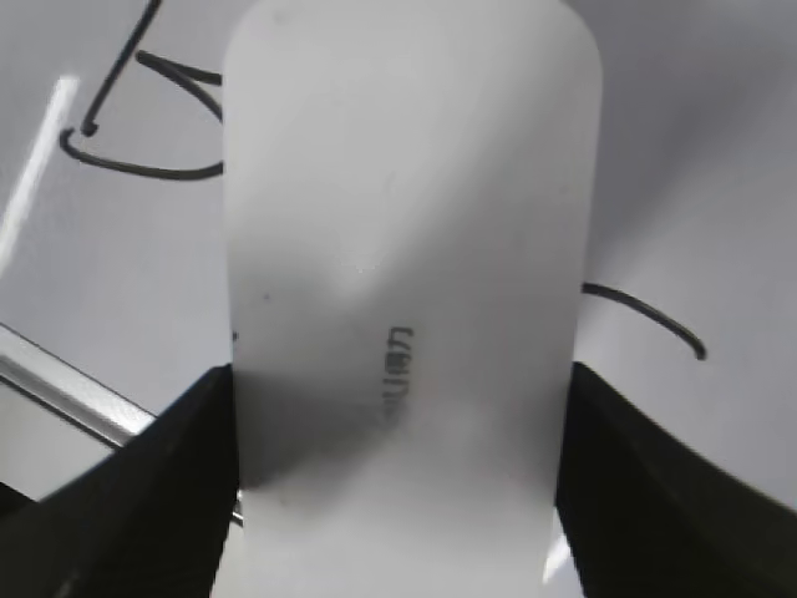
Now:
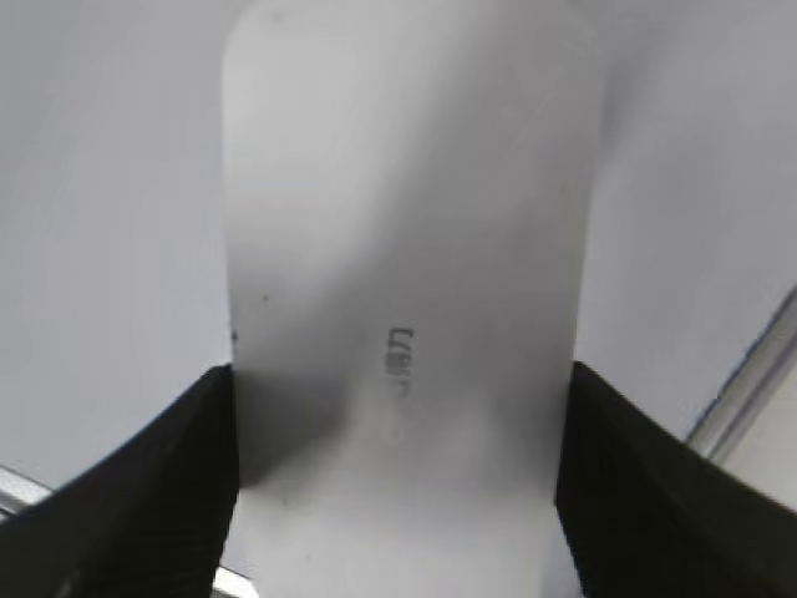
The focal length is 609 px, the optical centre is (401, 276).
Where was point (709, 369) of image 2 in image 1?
out of view
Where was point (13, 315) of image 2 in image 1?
[158, 226]
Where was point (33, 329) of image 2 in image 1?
[180, 244]
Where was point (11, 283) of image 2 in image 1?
[159, 187]
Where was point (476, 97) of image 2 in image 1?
out of view
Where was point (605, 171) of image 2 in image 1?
out of view
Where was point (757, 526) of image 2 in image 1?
on the gripper
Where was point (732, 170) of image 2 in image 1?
out of view
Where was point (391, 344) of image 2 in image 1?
moved
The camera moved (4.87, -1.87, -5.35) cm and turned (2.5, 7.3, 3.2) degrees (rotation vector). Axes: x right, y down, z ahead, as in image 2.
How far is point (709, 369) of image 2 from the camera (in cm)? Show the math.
Same point in image 1: out of view, so can't triangulate
Depth ≈ 26.3 cm
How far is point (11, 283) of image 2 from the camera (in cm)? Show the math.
Same point in image 1: (159, 187)
Lens distortion: small
Corrected for the turn = (159, 187) rotated by (-2.5, -7.3, -3.2) degrees = (61, 226)
Parallax in y = 226 - 283 = -57 px
Pixels from centre = 226 - 276 = -50 px
Depth = (focal length × move down - pixels from centre × move ahead) / parallax = (609 × (-1.87) - (-50) × (-5.35)) / (-57) = (-1138.83 - 267.5) / (-57) = -1406.33 / (-57) = 24.7 cm
